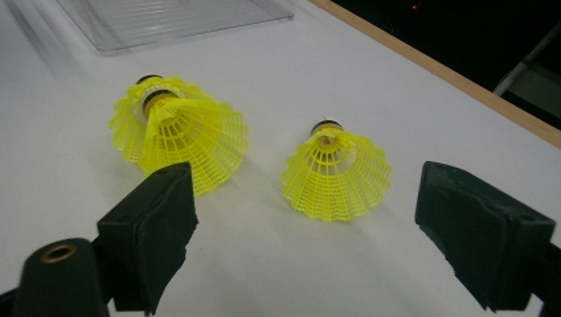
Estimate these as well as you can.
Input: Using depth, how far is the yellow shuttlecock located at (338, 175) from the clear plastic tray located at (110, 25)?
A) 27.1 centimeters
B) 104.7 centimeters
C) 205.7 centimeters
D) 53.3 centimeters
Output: A
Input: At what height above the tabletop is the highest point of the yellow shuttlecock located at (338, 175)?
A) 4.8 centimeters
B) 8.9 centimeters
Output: A
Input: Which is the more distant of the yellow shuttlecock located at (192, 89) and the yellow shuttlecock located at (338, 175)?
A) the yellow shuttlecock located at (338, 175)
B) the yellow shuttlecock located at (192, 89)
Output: A
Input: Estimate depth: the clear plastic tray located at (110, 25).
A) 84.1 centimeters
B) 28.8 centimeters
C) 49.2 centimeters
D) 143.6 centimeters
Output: B
